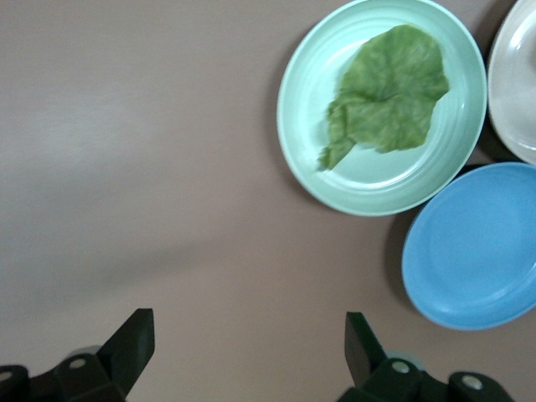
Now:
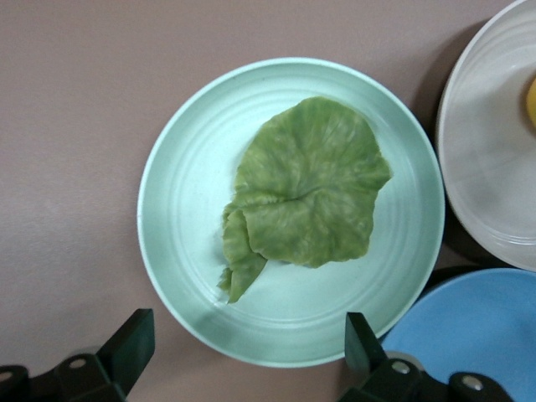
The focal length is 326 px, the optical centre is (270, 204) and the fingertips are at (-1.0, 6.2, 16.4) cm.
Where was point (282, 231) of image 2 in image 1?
[370, 122]
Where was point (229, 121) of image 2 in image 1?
[340, 40]
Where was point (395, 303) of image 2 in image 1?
[436, 183]
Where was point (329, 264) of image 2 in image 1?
[394, 151]
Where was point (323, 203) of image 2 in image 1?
[399, 106]
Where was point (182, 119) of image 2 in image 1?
[313, 36]
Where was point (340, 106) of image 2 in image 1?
[421, 33]
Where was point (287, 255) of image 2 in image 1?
[370, 140]
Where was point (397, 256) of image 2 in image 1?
[443, 150]
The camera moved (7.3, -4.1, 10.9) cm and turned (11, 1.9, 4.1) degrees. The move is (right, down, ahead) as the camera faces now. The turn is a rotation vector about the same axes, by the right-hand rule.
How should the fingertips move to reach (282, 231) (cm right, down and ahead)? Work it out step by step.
In image 1: (370, 122)
Lens distortion: small
Corrected for the turn = (370, 122) rotated by (-11, -1.9, -4.1) degrees = (352, 180)
Parallax in x = 352 - 282 = 70 px
Pixels from centre = 352 - 270 = 82 px
Depth = (focal length × move right - pixels from centre × move ahead) / parallax = (326 × 7.3 - 82 × 10.9) / 70 = (2379.8 - 893.8) / 70 = 1486 / 70 = 21.2 cm
Right of the camera = (x - centre x) × depth / focal length = (282 - 270) × 21.2 / 326 = 0.8 cm
Down from the camera = (y - centre y) × depth / focal length = (231 - 204) × 21.2 / 326 = 1.8 cm
From the fingertips = (right, down, depth) - fingertips = (0.8, 1.8, 21.2) - (-1.0, 6.2, 16.4) = (1.8, -4.4, 4.8) cm
Would the fingertips close on that exact spot? no
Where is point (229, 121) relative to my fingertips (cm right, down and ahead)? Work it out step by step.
In image 1: (340, 40)
Lens distortion: small
Corrected for the turn = (340, 40) rotated by (-11, -1.9, -4.1) degrees = (315, 109)
Parallax in x = 315 - 229 = 86 px
Pixels from centre = 315 - 270 = 45 px
Depth = (focal length × move right - pixels from centre × move ahead) / parallax = (326 × 7.3 - 45 × 10.9) / 86 = (2379.8 - 490.5) / 86 = 1889.3 / 86 = 22.0 cm
Right of the camera = (x - centre x) × depth / focal length = (229 - 270) × 22.0 / 326 = -2.8 cm
Down from the camera = (y - centre y) × depth / focal length = (121 - 204) × 22.0 / 326 = -5.6 cm
From the fingertips = (right, down, depth) - fingertips = (-2.8, -5.6, 22.0) - (-1.0, 6.2, 16.4) = (-1.8, -11.8, 5.6) cm
Would the fingertips close on that exact spot? no
